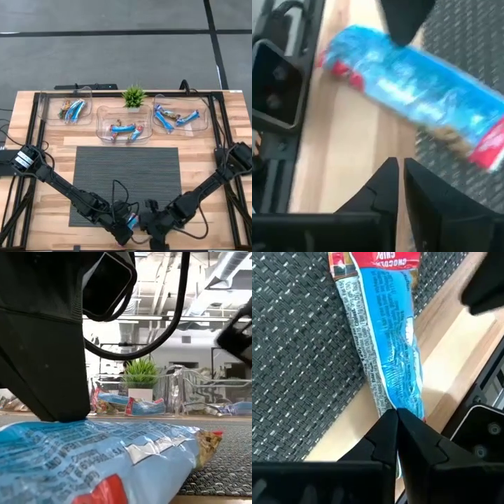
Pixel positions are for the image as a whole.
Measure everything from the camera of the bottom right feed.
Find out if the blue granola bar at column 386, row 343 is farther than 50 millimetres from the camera yes
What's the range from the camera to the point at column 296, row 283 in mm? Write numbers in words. ninety-eight millimetres
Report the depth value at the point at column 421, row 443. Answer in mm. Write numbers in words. seventy millimetres
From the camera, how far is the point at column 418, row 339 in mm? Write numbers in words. one hundred forty-three millimetres
